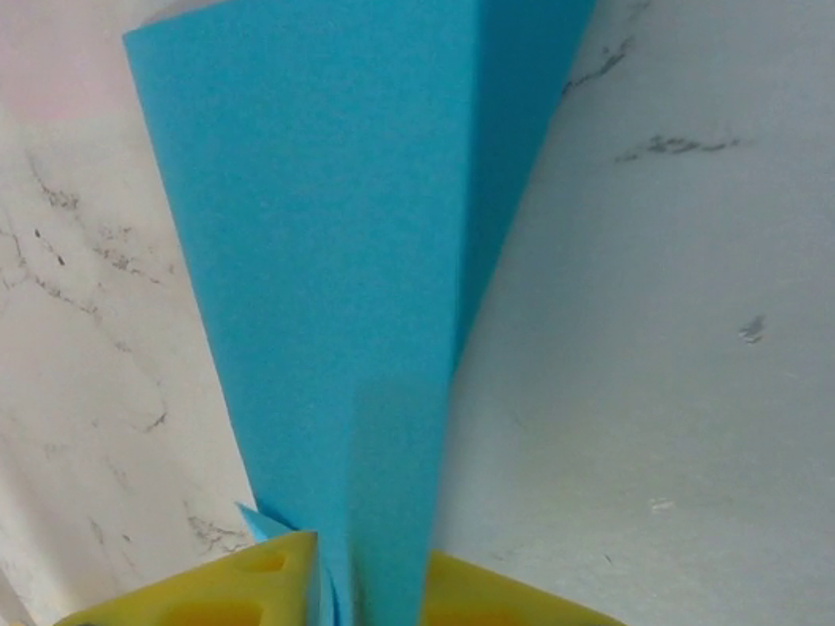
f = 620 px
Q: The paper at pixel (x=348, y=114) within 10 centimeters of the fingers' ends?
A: Yes
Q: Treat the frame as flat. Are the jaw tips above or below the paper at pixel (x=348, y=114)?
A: Below
